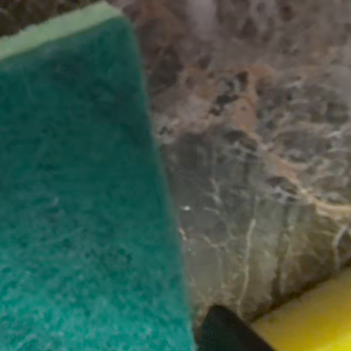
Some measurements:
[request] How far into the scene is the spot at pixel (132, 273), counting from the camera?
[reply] Roughly 0.10 m from the viewpoint.
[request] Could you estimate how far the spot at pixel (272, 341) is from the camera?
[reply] Roughly 0.16 m.
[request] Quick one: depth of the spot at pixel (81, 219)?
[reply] The depth is 0.09 m.
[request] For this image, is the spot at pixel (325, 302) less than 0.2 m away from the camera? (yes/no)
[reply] Yes.
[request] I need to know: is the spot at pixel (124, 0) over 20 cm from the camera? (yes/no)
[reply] No.
